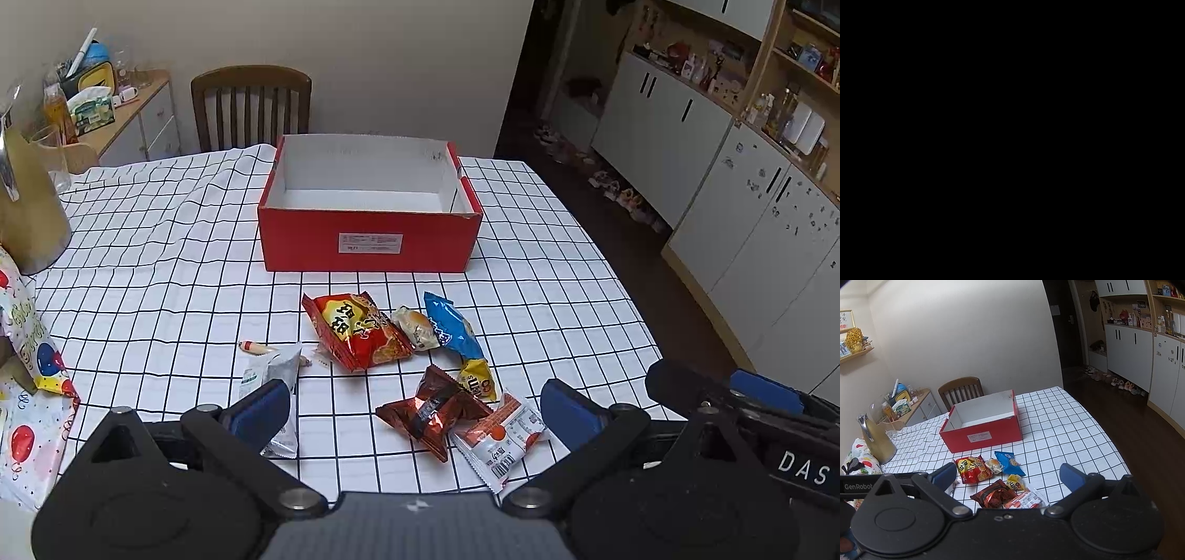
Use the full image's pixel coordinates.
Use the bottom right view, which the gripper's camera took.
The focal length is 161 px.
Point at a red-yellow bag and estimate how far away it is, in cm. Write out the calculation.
Location: (972, 469)
Edge pixels: (969, 456), (979, 482)
Size in the image = √((979 − 969)² + (482 − 456)²) = 28 px
Real size ≈ 8.2 cm
Depth = focal length × real size ÷ size in the image = 161 × 8.2 ÷ 28 = 47.1 cm
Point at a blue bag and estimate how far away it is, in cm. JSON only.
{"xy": [1009, 463], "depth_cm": 43.6}
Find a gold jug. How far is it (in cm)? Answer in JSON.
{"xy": [878, 438], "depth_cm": 61.7}
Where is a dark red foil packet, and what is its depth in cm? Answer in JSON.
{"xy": [994, 496], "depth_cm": 35.2}
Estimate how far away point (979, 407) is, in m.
0.720
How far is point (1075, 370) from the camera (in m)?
2.882
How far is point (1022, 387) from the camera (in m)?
1.543
